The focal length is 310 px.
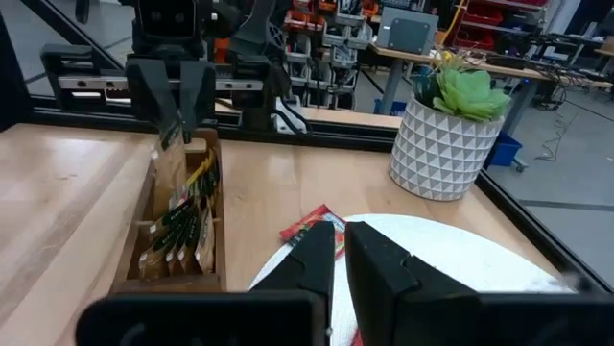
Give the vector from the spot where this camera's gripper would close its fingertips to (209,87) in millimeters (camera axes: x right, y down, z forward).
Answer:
(-102, -98, 173)

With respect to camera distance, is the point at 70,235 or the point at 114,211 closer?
the point at 70,235

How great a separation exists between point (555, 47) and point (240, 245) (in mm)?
4821

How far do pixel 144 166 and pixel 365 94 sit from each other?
10.221ft

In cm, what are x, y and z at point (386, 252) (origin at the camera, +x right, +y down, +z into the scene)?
(1.9, 1.9, 7.5)

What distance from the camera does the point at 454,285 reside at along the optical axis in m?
0.060

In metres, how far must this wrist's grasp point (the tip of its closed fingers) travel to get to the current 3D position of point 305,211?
0.280

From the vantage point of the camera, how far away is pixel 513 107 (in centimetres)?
271.5

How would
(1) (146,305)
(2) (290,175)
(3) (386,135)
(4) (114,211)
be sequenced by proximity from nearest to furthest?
(1) (146,305) → (4) (114,211) → (2) (290,175) → (3) (386,135)

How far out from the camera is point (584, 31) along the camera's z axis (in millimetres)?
3920

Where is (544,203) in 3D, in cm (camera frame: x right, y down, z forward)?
(163.3, 19.6, 211.7)

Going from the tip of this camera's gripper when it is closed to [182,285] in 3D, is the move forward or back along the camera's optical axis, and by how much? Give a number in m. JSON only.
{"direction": "forward", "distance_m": 0.096}

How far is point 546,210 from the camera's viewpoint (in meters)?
2.040

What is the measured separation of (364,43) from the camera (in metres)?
1.907

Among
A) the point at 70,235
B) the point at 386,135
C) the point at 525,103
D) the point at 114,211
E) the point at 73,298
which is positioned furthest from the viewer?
the point at 525,103

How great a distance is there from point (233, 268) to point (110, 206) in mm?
169

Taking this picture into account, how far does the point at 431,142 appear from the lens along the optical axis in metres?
0.409

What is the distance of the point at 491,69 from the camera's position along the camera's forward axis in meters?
2.041

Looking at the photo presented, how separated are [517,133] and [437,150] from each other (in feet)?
11.012

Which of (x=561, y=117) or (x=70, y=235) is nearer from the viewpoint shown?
(x=70, y=235)

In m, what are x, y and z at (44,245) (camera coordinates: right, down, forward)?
(-0.252, 0.067, 0.291)

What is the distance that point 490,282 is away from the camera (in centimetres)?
32.5

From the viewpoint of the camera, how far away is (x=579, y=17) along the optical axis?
3877 millimetres

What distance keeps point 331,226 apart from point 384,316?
0.107 feet

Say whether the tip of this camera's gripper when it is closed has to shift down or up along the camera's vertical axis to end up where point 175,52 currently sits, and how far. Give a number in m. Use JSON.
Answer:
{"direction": "up", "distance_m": 0.130}

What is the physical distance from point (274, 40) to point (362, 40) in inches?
63.67

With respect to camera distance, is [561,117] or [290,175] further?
[561,117]
